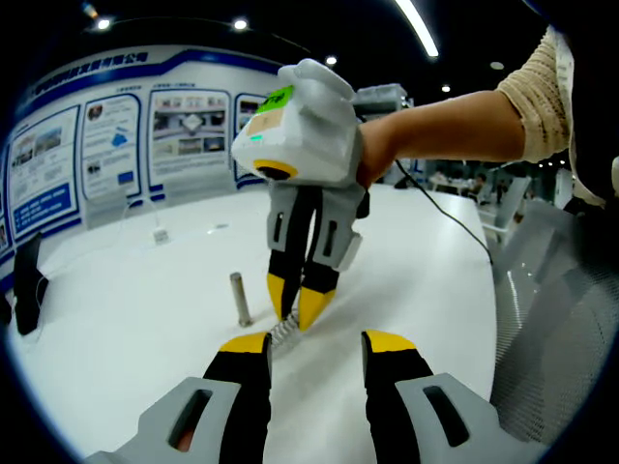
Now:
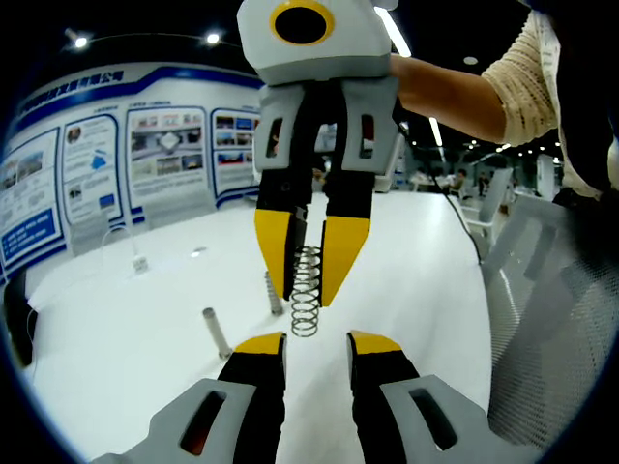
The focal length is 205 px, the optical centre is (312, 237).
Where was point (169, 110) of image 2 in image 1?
[194, 92]
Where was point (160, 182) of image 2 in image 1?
[180, 162]
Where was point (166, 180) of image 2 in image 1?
[187, 160]
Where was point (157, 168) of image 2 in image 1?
[178, 148]
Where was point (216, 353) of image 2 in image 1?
[236, 319]
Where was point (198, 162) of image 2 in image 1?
[221, 145]
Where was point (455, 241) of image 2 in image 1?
[467, 244]
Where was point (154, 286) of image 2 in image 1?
[174, 257]
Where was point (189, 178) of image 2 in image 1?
[210, 159]
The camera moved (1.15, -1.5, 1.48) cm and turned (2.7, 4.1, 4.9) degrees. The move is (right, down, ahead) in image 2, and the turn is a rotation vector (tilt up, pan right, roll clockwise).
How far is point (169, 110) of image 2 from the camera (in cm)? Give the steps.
Match in image 1: (194, 92)
Lens distortion: too large to triangulate
Estimated depth ~ 141.5 cm
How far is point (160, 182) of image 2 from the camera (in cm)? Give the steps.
Match in image 1: (180, 162)
Lens distortion: too large to triangulate
Estimated depth ~ 155.3 cm
